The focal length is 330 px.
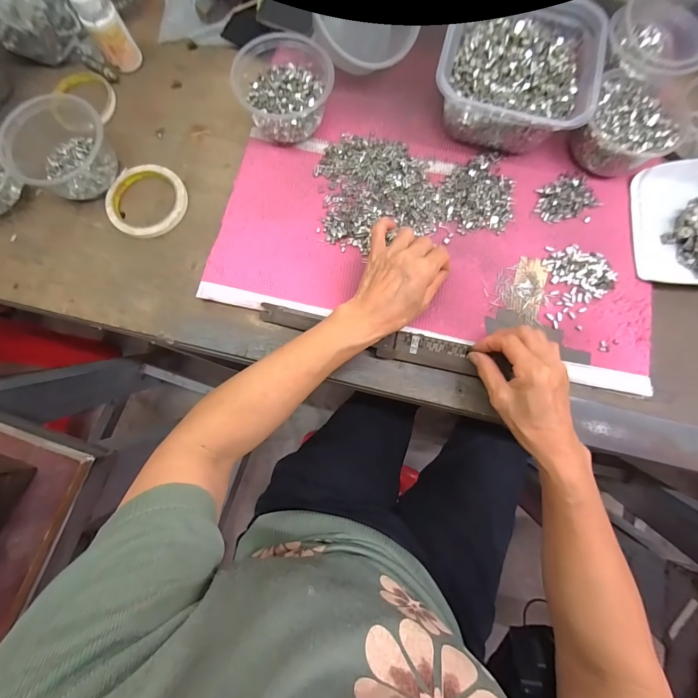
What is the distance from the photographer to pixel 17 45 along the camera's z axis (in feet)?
1.420

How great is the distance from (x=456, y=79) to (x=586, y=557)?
0.527 metres

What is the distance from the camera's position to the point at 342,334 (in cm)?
32.9

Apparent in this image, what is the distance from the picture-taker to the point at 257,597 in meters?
0.241

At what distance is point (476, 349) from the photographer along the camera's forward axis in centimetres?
35.8

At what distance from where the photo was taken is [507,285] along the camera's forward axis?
0.398 m

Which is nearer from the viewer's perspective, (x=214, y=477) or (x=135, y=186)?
(x=214, y=477)

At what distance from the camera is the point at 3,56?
1.409 feet

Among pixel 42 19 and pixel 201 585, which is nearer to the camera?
pixel 201 585

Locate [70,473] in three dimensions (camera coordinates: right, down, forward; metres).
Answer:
(-0.334, 0.149, 0.399)

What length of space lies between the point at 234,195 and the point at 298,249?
0.356ft

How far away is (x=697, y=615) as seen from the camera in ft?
1.289

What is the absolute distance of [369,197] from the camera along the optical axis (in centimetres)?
41.6

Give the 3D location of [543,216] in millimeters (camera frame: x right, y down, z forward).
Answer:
(240, -164, 413)

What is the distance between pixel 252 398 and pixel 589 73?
1.647ft

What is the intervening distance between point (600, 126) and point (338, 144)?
30.2cm

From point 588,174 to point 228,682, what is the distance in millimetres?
593

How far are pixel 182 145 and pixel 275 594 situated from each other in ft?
1.717

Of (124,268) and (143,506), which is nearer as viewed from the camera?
(143,506)

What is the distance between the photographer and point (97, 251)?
0.415 meters

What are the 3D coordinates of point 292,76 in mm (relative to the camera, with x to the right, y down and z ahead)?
(-70, -335, 410)

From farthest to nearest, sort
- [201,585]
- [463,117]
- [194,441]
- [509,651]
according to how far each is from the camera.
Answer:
1. [509,651]
2. [463,117]
3. [194,441]
4. [201,585]

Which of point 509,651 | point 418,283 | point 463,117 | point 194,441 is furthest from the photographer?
point 509,651
